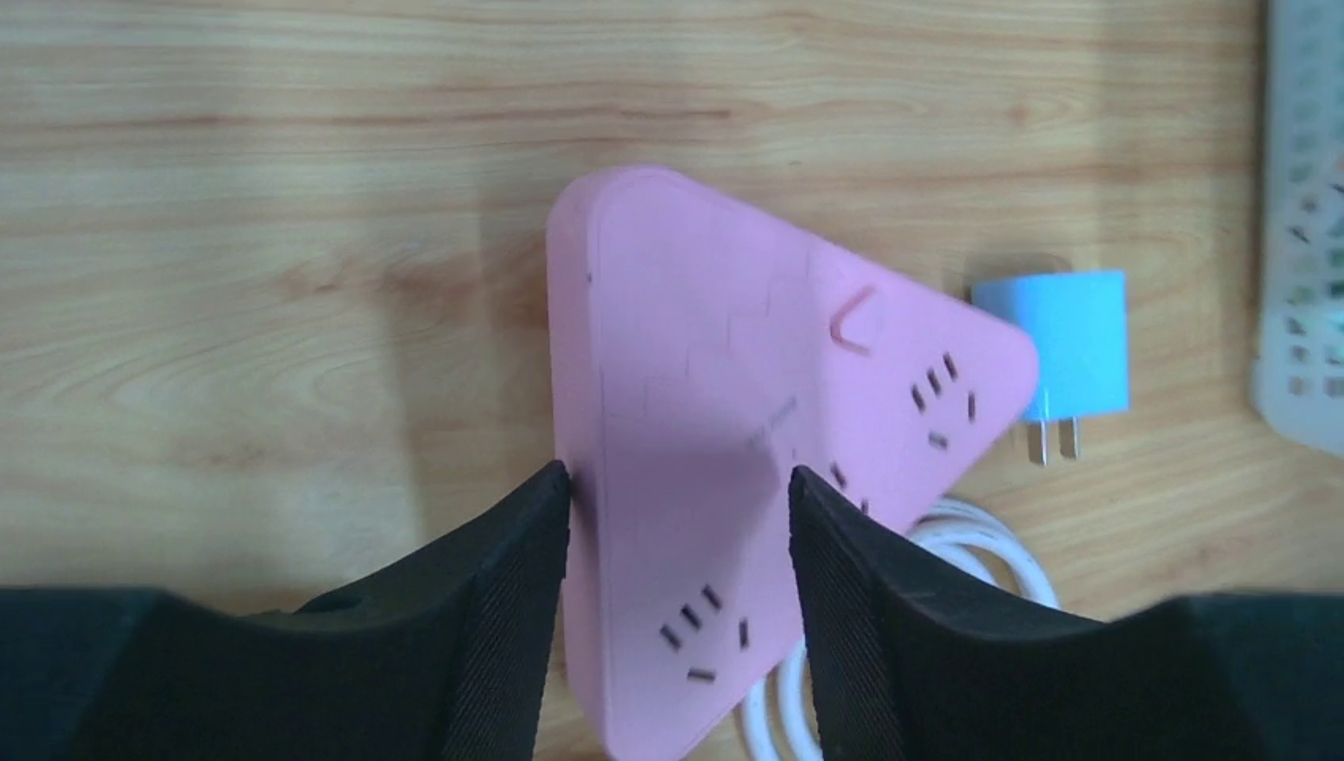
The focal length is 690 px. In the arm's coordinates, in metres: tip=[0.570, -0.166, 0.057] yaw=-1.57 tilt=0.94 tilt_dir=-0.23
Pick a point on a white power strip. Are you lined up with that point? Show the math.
White power strip: at (1300, 365)
Spot straight below the gripper: (680, 472)
Error right in the image: about 0.226 m
Error up in the image: about 0.032 m
Image right, in the arm's axes = (cos(yaw), sin(yaw)) = (cos(-1.57), sin(-1.57)) = (0.001, -1.000)
Image up, in the arm's axes = (-sin(yaw), cos(yaw)) = (1.000, 0.001)
Move = error right * image right + error up * image up = 0.226 * (0.001, -1.000) + 0.032 * (1.000, 0.001) = (0.032, -0.226) m
Target = tip + move = (0.570, -0.166) + (0.032, -0.226) = (0.602, -0.392) m
Length of the move = sqrt(0.032^2 + (-0.226)^2) = 0.228 m
Lined up (within 0.02 m)? 0.228 >= 0.02, so no
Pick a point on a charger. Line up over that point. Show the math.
Charger: at (1065, 305)
Spot straight below the gripper: (680, 472)
Error right in the image: about 0.119 m
Error up in the image: about 0.045 m
Image right, in the arm's axes = (cos(yaw), sin(yaw)) = (cos(-1.57), sin(-1.57)) = (0.001, -1.000)
Image up, in the arm's axes = (-sin(yaw), cos(yaw)) = (1.000, 0.001)
Move = error right * image right + error up * image up = 0.119 * (0.001, -1.000) + 0.045 * (1.000, 0.001) = (0.045, -0.119) m
Target = tip + move = (0.570, -0.166) + (0.045, -0.119) = (0.615, -0.285) m
Length of the move = sqrt(0.045^2 + (-0.119)^2) = 0.127 m
Lined up to begin with (within 0.02 m)? 0.127 >= 0.02, so no
